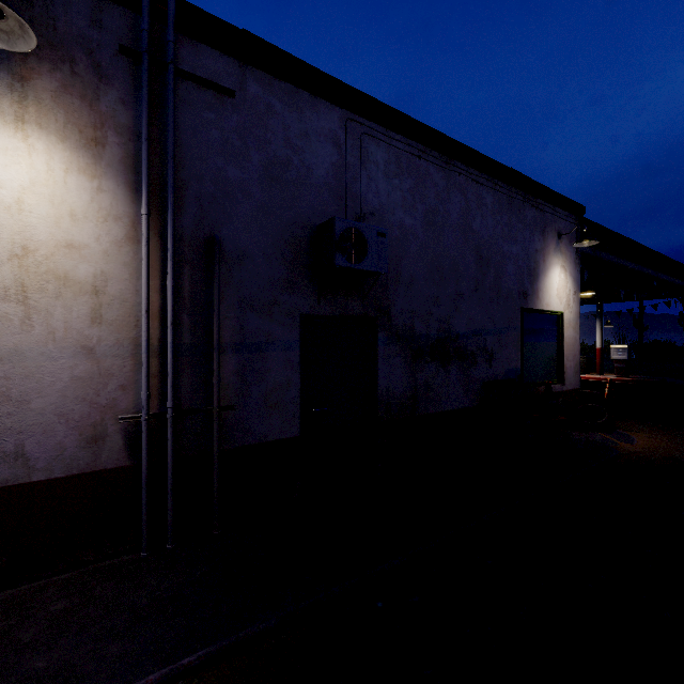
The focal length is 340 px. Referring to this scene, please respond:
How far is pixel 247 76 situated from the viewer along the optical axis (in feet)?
11.8

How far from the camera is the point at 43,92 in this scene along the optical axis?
106 inches

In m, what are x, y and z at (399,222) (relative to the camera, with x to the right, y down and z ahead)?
(0.81, -1.68, 4.83)

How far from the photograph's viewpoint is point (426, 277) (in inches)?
203

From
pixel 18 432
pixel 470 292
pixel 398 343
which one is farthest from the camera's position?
pixel 470 292

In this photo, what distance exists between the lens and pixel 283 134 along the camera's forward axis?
3844 millimetres

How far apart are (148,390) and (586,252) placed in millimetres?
9613

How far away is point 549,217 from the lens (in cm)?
727

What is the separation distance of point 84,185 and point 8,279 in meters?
0.95

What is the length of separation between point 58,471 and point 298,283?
2.75 m

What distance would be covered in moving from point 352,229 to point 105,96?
249 centimetres

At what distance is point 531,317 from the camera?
6957 millimetres

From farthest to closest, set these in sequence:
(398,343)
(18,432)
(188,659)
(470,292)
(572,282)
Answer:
(572,282)
(470,292)
(398,343)
(18,432)
(188,659)

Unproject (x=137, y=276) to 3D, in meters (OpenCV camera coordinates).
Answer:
(-1.83, -0.59, 3.05)

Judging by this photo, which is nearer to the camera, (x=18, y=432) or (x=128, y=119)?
(x=18, y=432)

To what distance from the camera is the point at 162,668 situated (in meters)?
1.96

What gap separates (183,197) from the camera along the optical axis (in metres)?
3.26

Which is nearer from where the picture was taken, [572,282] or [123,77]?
[123,77]

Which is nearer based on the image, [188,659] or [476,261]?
[188,659]

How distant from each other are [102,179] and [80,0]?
144cm

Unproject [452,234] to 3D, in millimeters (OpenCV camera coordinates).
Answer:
(1773, -1721, 5480)

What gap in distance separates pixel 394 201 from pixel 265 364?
115 inches

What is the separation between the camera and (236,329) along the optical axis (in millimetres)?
3547
